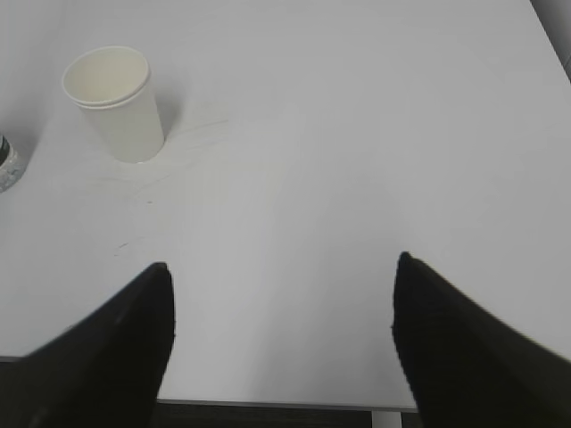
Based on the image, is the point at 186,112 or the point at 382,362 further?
the point at 186,112

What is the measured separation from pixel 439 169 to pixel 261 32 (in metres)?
0.278

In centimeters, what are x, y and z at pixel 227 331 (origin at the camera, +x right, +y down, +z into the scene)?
(-4.6, 10.2, 33.6)

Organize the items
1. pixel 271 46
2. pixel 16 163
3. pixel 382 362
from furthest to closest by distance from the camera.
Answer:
pixel 271 46 > pixel 16 163 > pixel 382 362

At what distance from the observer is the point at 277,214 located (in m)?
0.393

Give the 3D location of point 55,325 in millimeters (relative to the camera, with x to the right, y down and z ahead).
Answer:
(-179, 99, 342)

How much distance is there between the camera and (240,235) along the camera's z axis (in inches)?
15.05

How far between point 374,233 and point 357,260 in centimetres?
3.1

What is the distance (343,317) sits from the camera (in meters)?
0.340

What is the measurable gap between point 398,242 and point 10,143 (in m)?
0.394

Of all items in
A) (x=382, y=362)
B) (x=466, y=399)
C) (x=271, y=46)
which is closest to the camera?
(x=466, y=399)

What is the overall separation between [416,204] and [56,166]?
344 mm

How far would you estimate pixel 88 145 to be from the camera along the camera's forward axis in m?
0.443

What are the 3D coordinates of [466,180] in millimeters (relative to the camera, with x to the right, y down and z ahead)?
(166, -16, 409)

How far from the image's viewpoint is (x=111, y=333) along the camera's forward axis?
3.19 inches

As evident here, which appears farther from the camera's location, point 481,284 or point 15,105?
point 15,105

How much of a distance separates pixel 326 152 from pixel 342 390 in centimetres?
21.7

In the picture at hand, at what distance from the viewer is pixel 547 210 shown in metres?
0.389

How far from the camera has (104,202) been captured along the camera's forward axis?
0.405m

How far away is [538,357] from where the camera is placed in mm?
73

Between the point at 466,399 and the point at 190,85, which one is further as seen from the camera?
the point at 190,85

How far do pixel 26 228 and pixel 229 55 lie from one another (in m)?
0.283

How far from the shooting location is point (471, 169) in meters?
0.416
